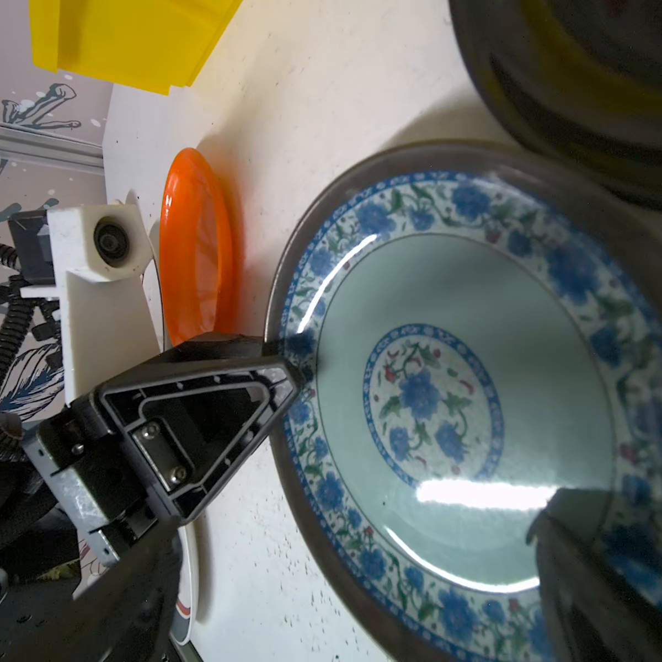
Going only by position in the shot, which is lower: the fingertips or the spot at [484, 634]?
In the shot, the spot at [484, 634] appears lower than the fingertips.

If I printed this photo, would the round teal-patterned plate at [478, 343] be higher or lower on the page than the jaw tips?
In the photo, the round teal-patterned plate at [478, 343] appears higher than the jaw tips.

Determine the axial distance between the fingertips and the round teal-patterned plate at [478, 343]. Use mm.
32 mm from the fingertips.

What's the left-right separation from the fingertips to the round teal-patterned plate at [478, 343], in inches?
1.3 in to the right, roughly.

